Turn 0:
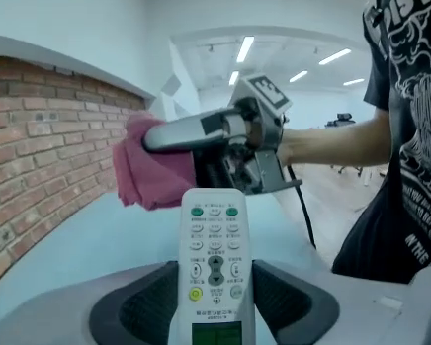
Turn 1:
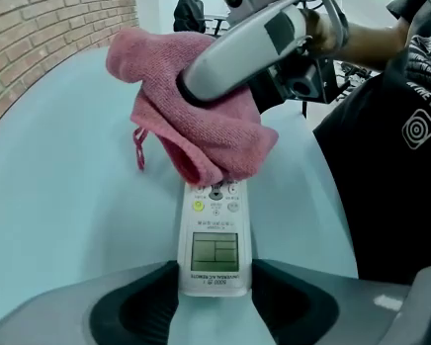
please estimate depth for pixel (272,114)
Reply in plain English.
The distance between the lens and pixel (272,114) is 0.211 meters.
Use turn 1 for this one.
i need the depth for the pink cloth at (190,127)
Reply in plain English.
Seen from the camera, the pink cloth at (190,127) lies at a depth of 0.081 meters.
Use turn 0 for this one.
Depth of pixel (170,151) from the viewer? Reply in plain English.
From the lens, pixel (170,151) is about 0.134 meters away.
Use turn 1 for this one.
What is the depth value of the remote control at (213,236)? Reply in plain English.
As far as I can tell, the remote control at (213,236) is 0.090 meters from the camera.
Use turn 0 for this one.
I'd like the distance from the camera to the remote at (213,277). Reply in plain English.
From the lens, the remote at (213,277) is about 0.076 meters away.
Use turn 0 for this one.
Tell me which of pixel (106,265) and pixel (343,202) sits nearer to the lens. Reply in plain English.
Between pixel (106,265) and pixel (343,202), the lens is nearest to pixel (106,265).
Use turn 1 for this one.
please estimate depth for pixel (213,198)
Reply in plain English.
Along the camera's viewing axis, pixel (213,198) is 0.102 meters out.
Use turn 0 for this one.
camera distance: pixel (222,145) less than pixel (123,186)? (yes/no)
no
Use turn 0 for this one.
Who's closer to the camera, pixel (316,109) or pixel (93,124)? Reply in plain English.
Checking pixel (316,109) against pixel (93,124), the one with less depth is pixel (93,124).
